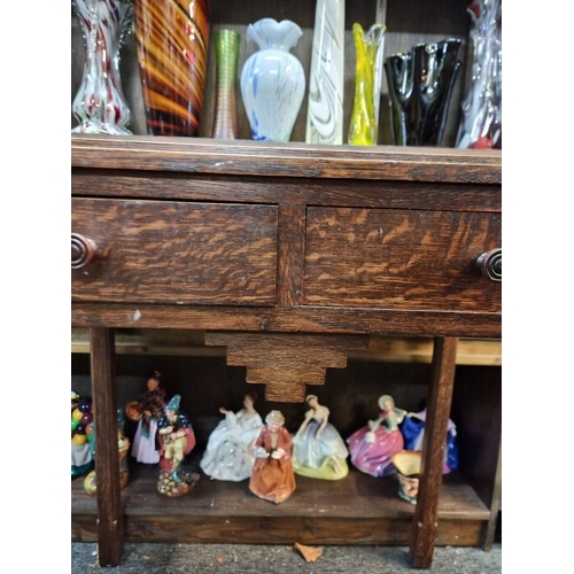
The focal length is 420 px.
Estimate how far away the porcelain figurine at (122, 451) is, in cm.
78.6
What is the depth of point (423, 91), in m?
0.710
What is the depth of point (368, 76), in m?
0.722
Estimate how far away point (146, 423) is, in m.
0.833
